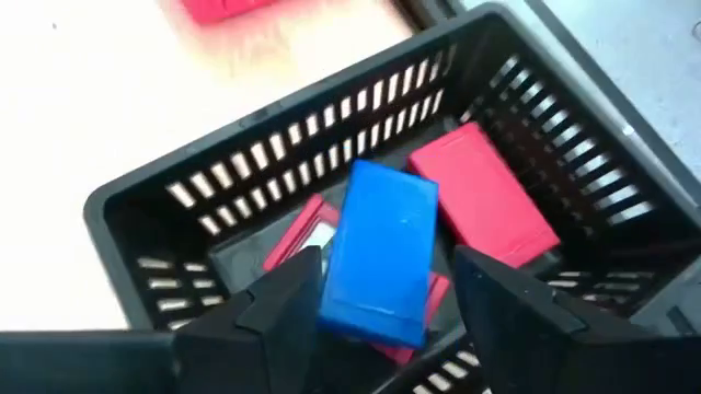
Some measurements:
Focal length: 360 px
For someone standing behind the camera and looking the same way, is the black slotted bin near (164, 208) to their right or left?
Left.
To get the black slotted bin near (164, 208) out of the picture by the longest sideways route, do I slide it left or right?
Right.
